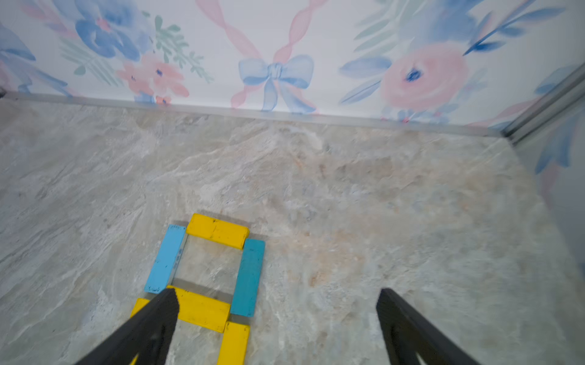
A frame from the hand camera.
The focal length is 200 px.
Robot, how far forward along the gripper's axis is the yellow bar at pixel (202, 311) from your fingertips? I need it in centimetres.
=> 10.0
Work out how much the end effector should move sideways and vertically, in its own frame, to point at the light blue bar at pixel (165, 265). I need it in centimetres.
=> 16.1 left, 13.5 down
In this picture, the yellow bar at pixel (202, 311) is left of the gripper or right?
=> left
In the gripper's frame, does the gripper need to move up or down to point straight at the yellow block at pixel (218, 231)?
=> down
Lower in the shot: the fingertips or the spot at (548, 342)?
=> The spot at (548, 342).
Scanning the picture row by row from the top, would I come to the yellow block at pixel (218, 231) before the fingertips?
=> Yes.
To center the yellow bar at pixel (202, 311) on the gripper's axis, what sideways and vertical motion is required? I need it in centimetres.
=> 10.0 left, 16.2 down
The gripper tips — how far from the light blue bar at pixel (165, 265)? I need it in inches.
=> 10.0
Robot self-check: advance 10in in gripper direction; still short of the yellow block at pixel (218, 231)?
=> No.
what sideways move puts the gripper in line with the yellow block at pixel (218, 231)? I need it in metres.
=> 0.095 left
